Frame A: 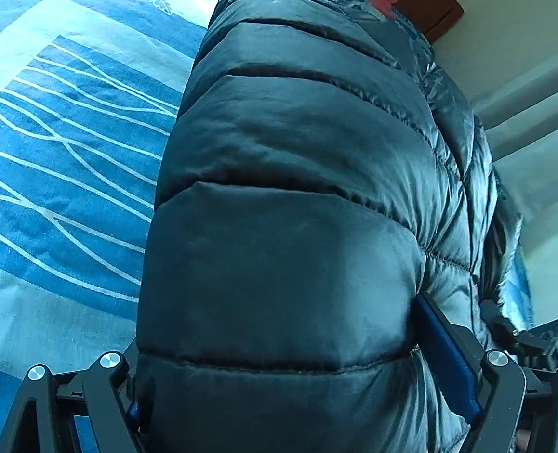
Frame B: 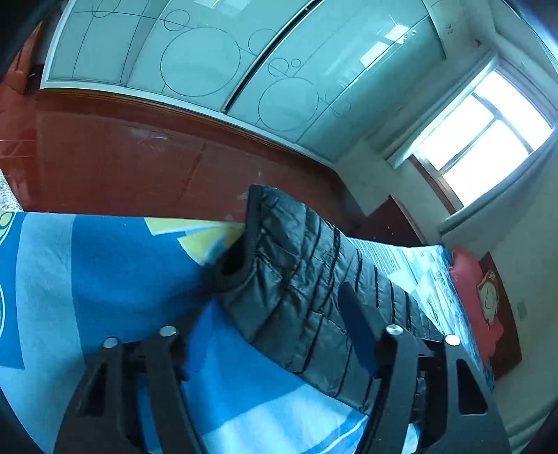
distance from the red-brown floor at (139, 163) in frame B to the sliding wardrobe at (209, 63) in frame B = 30 inches
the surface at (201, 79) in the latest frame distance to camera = 40 inches
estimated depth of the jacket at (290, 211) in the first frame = 3 inches
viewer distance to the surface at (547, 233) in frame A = 24 inches
